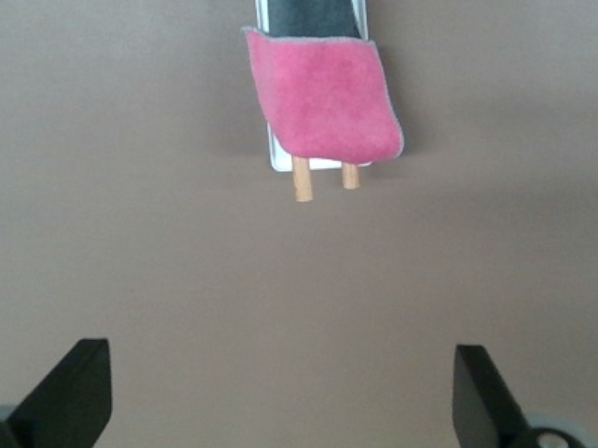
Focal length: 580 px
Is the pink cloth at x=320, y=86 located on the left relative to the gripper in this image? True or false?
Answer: False
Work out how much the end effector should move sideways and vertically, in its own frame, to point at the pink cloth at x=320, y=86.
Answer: Right: 1.0 cm, then up: 8.9 cm
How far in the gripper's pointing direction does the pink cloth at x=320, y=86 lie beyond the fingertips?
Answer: Around 31.2 cm
